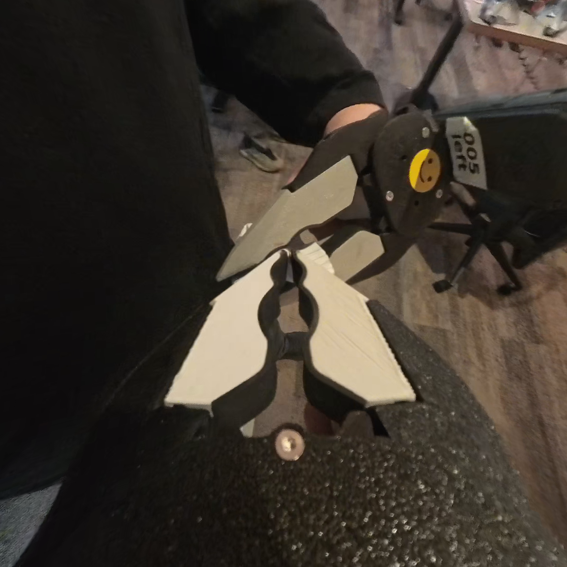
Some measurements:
| the surface at 171,4 depth value (cm) | 15 |
| the surface at 475,242 depth from viewpoint (cm) | 125 |
| range the surface at 67,194 to the surface at 519,247 (cm) | 134 |
| the surface at 437,318 depth (from camera) (cm) | 128 |
